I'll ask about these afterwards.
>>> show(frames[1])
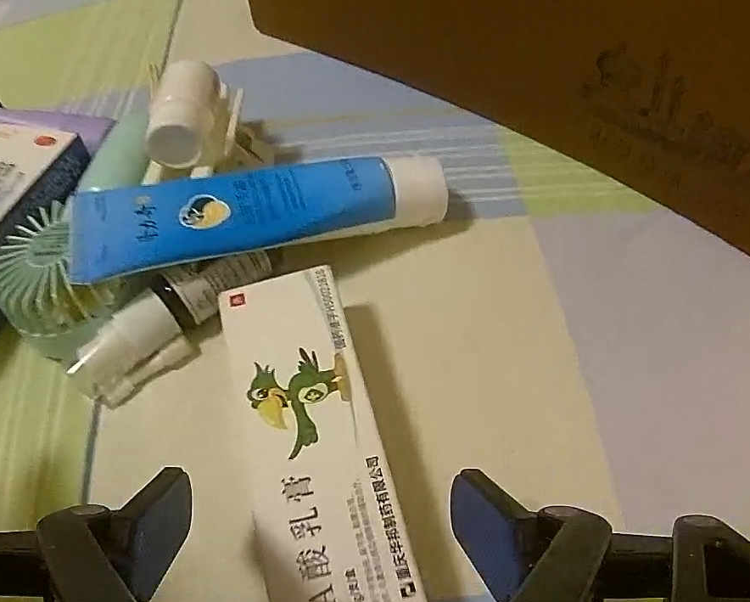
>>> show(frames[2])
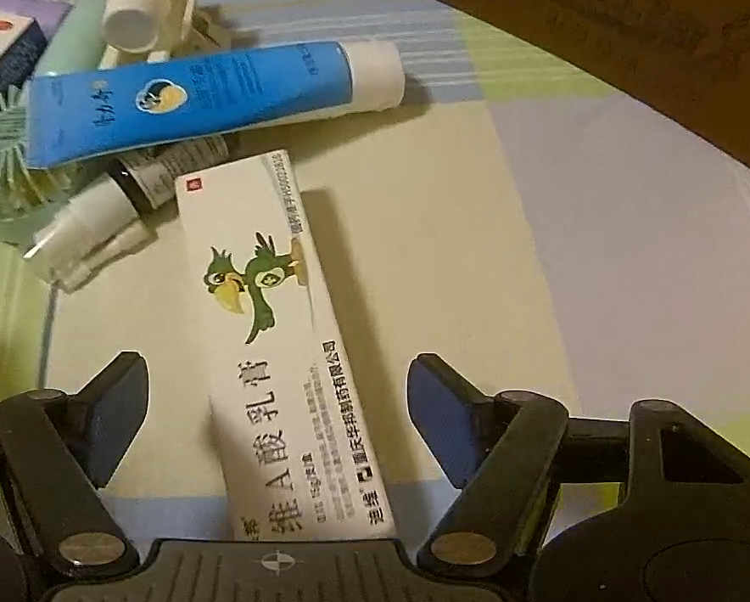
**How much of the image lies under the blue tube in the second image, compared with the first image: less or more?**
more

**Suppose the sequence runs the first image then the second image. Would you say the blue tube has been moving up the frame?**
yes

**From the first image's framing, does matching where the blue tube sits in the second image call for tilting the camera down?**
yes

